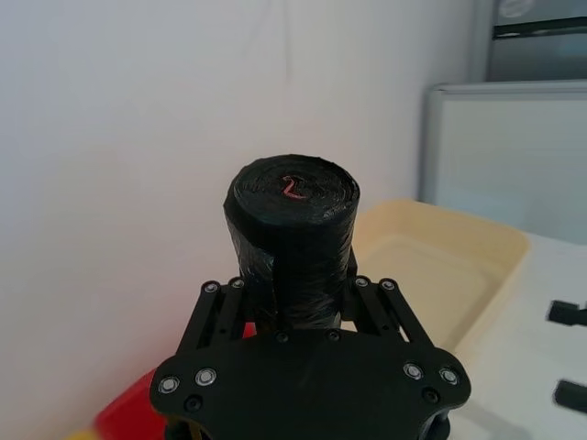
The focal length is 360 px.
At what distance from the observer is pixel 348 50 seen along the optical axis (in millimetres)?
500

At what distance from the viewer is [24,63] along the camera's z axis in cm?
26.9

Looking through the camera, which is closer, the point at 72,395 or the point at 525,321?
the point at 72,395

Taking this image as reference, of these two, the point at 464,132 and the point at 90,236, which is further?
the point at 464,132

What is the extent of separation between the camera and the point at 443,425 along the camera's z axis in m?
0.099

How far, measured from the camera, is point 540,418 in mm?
374

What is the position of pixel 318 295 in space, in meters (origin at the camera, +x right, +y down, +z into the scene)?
(0.010, 0.028, 0.136)

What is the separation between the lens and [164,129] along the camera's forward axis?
357 mm

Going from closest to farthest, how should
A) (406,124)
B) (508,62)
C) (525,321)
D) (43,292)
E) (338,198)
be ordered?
(338,198) → (43,292) → (525,321) → (406,124) → (508,62)

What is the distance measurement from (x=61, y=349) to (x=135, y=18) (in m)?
0.310

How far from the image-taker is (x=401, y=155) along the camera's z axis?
66.7 centimetres

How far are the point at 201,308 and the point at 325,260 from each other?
5.5cm

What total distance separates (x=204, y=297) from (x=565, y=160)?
850 millimetres

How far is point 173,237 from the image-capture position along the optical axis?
15.46 inches

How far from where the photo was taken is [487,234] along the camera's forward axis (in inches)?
24.13

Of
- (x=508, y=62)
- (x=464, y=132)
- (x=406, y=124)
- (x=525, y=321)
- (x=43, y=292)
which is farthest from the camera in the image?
(x=508, y=62)

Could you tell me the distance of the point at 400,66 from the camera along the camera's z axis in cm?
59.0

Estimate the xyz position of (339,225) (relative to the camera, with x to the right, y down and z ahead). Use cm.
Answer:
(1.5, 0.1, 11.6)

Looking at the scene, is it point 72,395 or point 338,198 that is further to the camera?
point 72,395

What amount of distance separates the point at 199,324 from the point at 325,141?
0.420 meters

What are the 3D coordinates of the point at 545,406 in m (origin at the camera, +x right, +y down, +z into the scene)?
(0.272, 0.199, 0.384)

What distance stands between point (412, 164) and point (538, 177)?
0.305 m

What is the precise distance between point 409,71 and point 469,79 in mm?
251
